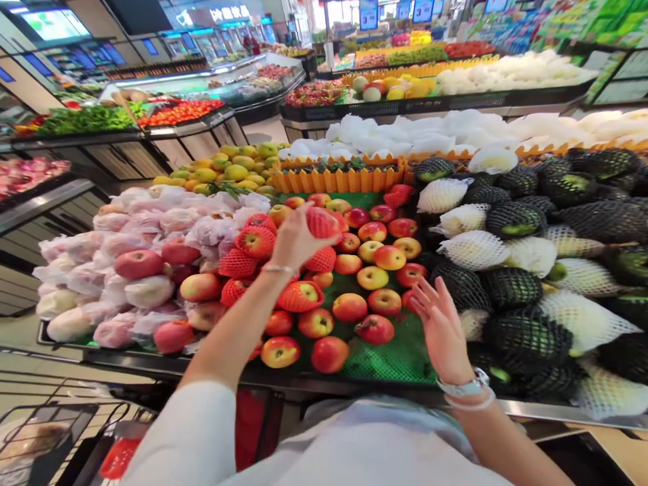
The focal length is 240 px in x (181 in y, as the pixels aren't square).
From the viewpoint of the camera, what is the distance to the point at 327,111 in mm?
2182

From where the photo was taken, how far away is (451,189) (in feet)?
1.73

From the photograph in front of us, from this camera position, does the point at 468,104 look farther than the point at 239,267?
Yes

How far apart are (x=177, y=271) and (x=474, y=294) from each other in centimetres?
64.3

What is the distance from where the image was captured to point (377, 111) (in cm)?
219.4

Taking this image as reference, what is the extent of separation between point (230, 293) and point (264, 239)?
158 millimetres

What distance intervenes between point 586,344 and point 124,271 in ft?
2.79

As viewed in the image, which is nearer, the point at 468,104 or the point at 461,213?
the point at 461,213

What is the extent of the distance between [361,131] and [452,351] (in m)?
0.93

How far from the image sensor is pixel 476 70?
6.384 ft

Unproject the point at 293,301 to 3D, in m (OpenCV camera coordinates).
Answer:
(-0.056, 0.144, 0.456)

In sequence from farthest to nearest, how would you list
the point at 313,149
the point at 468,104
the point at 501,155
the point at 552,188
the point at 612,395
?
1. the point at 468,104
2. the point at 313,149
3. the point at 501,155
4. the point at 552,188
5. the point at 612,395

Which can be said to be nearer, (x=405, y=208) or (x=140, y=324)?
(x=140, y=324)

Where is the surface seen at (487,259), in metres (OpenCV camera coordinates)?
(0.303, 0.041, 0.436)

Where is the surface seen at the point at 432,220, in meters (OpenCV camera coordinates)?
(0.264, -0.074, 0.574)

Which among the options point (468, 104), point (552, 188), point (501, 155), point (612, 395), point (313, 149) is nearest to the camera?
point (612, 395)

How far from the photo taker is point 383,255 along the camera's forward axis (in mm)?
502

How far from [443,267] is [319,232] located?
27.0 centimetres

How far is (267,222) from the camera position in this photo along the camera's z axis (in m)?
0.58

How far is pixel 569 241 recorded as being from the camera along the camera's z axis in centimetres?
42.8

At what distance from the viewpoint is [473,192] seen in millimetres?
508

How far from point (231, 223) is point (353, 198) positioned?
37.8cm

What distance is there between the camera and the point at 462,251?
17.72 inches
